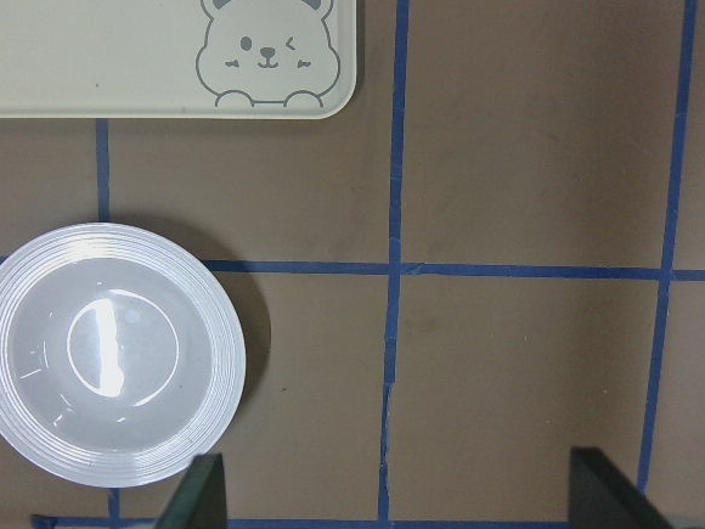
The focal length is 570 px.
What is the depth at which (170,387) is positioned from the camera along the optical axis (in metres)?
0.498

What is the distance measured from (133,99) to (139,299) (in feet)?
0.546

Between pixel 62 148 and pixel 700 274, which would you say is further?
pixel 700 274

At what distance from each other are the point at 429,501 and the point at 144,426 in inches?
10.53

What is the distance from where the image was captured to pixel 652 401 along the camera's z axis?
0.515 m

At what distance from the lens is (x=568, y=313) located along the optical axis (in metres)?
0.499

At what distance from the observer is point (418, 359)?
503 millimetres

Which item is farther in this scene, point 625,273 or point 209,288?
point 625,273

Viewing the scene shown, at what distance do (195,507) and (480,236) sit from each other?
399 millimetres

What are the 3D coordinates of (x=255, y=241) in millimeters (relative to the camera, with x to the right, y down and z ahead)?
(-82, -20, 482)

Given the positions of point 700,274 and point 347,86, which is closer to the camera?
point 347,86

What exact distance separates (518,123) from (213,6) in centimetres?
26.5

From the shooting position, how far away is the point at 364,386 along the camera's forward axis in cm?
50.5

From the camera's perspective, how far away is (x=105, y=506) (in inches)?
20.46

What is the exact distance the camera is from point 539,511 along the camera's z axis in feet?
1.741

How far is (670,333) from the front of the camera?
0.505 m

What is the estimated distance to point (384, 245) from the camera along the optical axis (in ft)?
1.591

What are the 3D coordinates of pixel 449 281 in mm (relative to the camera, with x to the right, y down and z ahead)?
(84, 15, 492)

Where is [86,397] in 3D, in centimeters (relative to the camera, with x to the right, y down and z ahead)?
(-23.2, 11.6, 49.4)

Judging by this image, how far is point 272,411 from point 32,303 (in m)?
0.221

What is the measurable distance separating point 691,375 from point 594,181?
0.658 ft
